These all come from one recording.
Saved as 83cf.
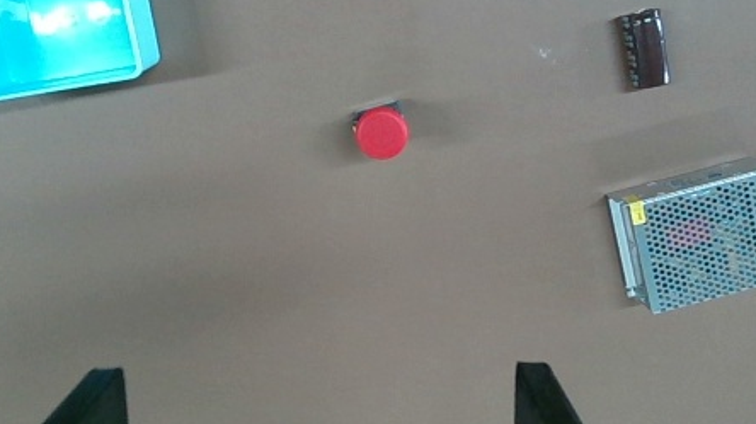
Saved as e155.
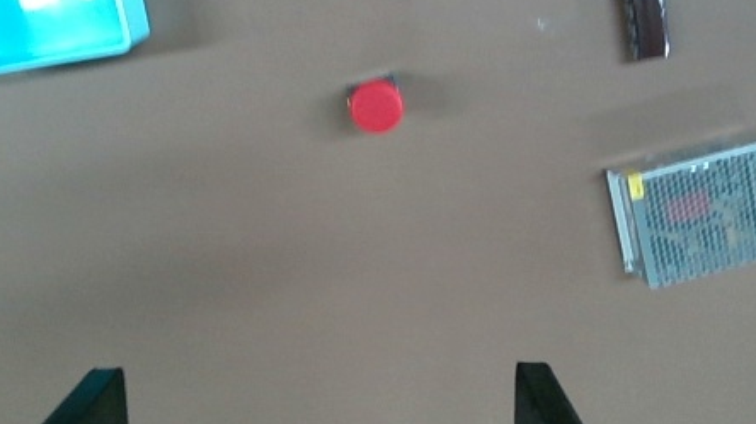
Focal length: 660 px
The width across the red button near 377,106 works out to 1.6 inches.
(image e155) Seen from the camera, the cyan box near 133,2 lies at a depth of 19.8 inches.
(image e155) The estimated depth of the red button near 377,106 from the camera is 18.9 inches.
